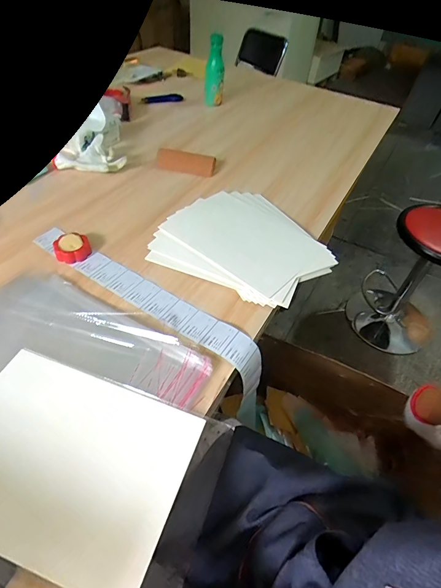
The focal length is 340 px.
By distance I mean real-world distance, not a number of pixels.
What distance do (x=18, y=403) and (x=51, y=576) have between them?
0.665 feet

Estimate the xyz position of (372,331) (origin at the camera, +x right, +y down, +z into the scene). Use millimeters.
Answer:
(718, 175, 1619)

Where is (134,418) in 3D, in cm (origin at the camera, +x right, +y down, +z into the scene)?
(-11.7, 16.9, 46.5)

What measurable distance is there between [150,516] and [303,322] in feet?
4.118

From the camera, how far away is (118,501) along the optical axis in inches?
15.99

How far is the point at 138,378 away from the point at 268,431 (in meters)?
0.619

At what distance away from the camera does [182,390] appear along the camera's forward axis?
19.36 inches

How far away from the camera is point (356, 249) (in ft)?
6.434

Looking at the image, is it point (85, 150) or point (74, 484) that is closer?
point (74, 484)

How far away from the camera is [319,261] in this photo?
2.413 feet

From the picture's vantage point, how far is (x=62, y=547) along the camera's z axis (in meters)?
0.366

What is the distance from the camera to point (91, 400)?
47.4 cm

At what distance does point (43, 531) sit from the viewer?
0.372 m

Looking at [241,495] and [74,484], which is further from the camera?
[241,495]

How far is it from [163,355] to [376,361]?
4.137ft

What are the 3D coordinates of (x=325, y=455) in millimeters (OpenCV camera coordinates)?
(295, 455, 967)

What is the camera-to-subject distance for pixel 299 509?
46.2 cm

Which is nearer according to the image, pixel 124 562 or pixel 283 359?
pixel 124 562

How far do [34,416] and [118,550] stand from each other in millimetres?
194

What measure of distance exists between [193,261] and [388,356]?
1218mm

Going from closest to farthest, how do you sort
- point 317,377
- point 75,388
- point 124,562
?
1. point 124,562
2. point 75,388
3. point 317,377

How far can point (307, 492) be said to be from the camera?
48.4 centimetres

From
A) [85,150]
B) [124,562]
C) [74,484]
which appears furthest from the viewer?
[85,150]
